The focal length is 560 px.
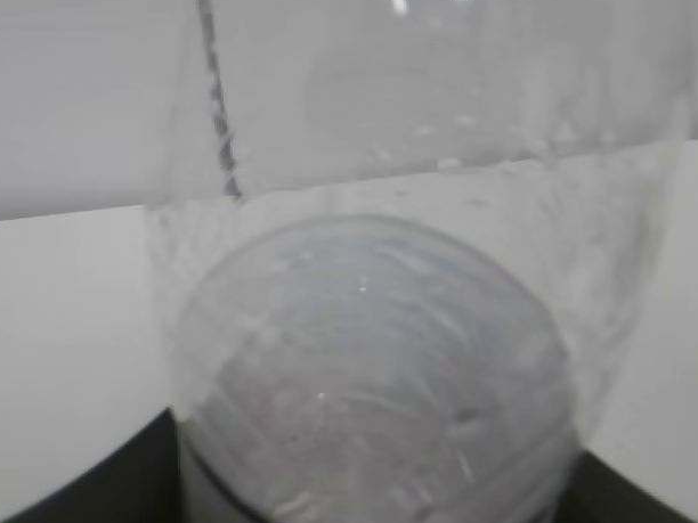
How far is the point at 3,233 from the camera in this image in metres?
0.323

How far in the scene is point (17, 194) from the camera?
0.333 metres

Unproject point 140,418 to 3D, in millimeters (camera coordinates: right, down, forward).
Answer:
(-82, 62, 223)

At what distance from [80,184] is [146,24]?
106 millimetres

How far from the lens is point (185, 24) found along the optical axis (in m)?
0.290

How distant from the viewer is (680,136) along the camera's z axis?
0.391m

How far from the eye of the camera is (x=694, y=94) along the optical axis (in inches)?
15.32

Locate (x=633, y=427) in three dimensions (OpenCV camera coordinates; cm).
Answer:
(10.7, 6.2, 21.5)

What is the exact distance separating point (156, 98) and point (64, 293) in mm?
116

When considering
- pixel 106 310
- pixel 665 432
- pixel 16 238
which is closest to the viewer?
pixel 665 432

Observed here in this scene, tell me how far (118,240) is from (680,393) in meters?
0.284

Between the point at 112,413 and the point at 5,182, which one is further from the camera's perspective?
the point at 5,182

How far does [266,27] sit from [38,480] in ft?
0.776

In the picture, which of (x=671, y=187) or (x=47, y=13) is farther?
(x=671, y=187)

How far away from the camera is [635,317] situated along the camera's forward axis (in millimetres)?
263

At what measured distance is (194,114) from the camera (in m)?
0.317

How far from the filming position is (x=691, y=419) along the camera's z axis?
217 mm
